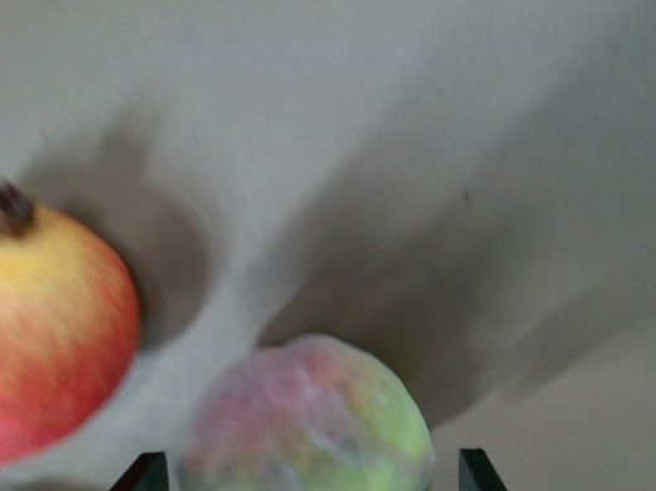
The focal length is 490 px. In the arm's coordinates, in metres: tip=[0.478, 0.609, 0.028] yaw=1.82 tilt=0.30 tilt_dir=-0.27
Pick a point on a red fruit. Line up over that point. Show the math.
Red fruit: pixel (26, 336)
Where the gripper would land: (314, 459)
Gap right in the picture ≈ -0.065 m
Gap up in the picture ≈ 0.059 m
Picture right, in the arm's axes = (cos(yaw), sin(yaw)) = (cos(1.82), sin(1.82)) = (-0.247, 0.969)
Picture up, in the arm's axes = (-sin(yaw), cos(yaw)) = (-0.969, -0.247)
Move = gap right × picture right + gap up × picture up = -0.065 × (-0.247, 0.969) + 0.059 × (-0.969, -0.247) = (-0.041, -0.078) m
Target = tip + move = (0.478, 0.609) + (-0.041, -0.078) = (0.437, 0.531) m
Length of the move = √((-0.041)² + (-0.078)²) = 0.088 m
Already lined up (within 0.02 m)? 0.088 ≥ 0.02, so no
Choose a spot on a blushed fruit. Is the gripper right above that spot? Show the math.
Blushed fruit: pixel (308, 457)
Where the gripper would land: (314, 459)
Gap right in the picture ≈ 0.005 m
Gap up in the picture ≈ 0.025 m
Picture right, in the arm's axes = (cos(yaw), sin(yaw)) = (cos(1.82), sin(1.82)) = (-0.247, 0.969)
Picture up, in the arm's axes = (-sin(yaw), cos(yaw)) = (-0.969, -0.247)
Move = gap right × picture right + gap up × picture up = 0.005 × (-0.247, 0.969) + 0.025 × (-0.969, -0.247) = (-0.025, -0.001) m
Target = tip + move = (0.478, 0.609) + (-0.025, -0.001) = (0.453, 0.608) m
Length of the move = √((-0.025)² + (-0.001)²) = 0.025 m
Lined up (within 0.02 m)? 0.025 ≥ 0.02, so no
